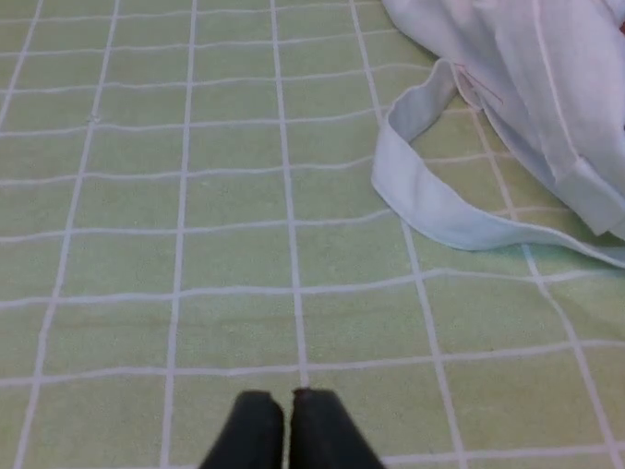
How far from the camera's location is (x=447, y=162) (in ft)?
1.247

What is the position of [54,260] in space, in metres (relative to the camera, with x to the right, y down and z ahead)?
(-0.102, 0.010, 0.327)

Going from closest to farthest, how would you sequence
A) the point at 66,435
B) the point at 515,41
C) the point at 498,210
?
1. the point at 66,435
2. the point at 515,41
3. the point at 498,210

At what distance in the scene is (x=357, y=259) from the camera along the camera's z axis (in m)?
0.330

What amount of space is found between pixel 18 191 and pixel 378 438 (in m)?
0.193

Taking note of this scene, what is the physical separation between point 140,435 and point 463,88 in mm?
245

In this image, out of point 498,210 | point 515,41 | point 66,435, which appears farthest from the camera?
point 498,210

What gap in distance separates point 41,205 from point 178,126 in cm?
7.9

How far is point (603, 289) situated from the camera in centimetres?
32.1

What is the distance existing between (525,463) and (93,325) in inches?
6.14

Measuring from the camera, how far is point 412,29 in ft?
1.479

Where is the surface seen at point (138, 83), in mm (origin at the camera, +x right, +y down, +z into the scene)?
(-90, -78, 425)

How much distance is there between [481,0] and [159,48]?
0.582ft

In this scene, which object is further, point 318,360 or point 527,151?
point 527,151

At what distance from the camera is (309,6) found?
0.489 metres

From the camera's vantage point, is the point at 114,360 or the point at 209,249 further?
the point at 209,249

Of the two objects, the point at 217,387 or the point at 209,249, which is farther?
the point at 209,249

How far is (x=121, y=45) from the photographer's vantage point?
0.454 meters

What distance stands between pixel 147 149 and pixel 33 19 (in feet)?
0.488

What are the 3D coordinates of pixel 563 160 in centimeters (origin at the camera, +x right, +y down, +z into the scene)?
(9.0, -2.7, 30.5)

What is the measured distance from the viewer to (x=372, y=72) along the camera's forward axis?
436 mm

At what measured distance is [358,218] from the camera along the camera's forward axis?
13.76 inches

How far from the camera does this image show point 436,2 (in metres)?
0.432
